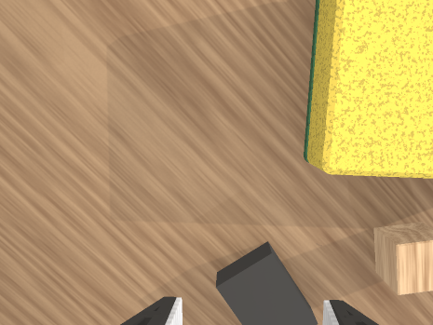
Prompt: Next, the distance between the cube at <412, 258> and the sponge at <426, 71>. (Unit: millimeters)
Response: 73

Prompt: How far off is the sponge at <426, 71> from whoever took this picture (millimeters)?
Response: 110

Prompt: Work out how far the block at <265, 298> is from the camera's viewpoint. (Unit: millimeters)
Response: 143

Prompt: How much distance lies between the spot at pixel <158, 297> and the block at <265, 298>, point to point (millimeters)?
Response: 52

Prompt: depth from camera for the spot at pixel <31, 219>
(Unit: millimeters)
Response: 156

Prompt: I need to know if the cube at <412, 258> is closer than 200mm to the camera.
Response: Yes

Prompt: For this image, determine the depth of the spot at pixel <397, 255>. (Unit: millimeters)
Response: 130

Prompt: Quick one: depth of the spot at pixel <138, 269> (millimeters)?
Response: 158

